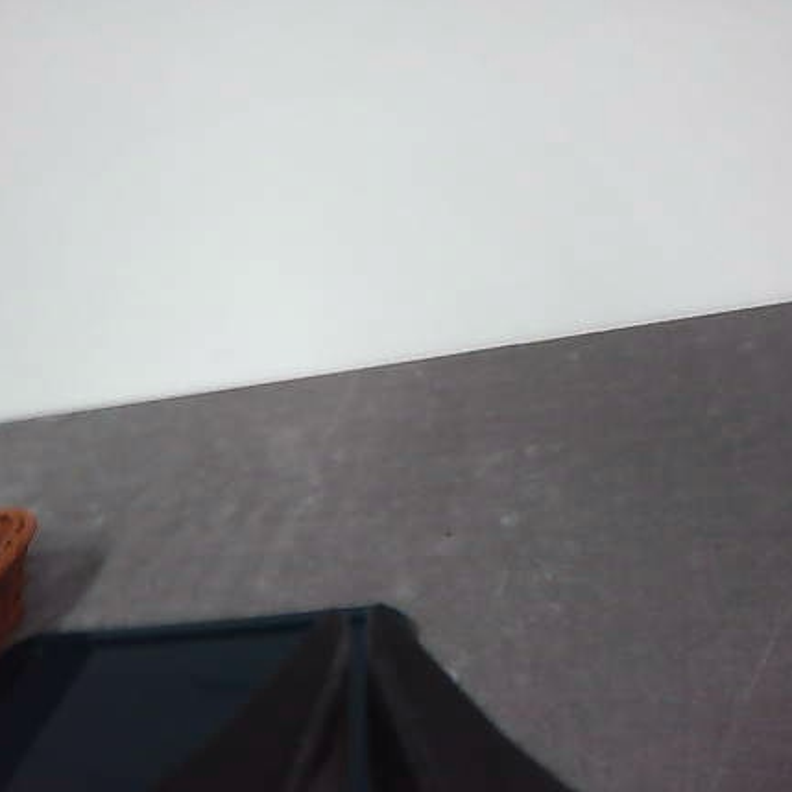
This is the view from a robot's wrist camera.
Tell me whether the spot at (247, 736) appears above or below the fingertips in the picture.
Below
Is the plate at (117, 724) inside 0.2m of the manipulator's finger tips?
No
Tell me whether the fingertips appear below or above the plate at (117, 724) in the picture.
Above
